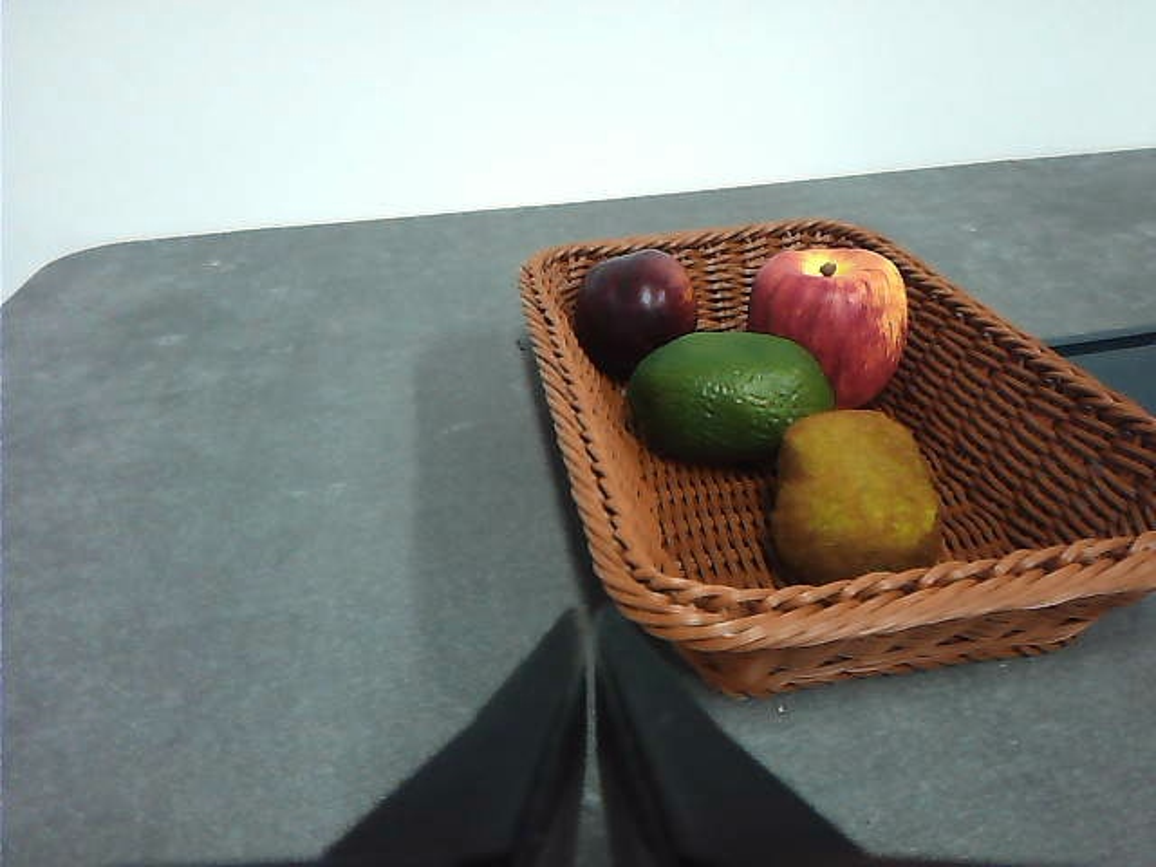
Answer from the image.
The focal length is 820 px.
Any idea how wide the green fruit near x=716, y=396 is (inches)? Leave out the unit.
2.1

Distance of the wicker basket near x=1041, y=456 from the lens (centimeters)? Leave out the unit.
30.4

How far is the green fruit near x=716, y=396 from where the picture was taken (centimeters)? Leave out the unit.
31.8

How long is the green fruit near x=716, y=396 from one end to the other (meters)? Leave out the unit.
0.082

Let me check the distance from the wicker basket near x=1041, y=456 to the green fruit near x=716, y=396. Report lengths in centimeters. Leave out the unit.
12.0

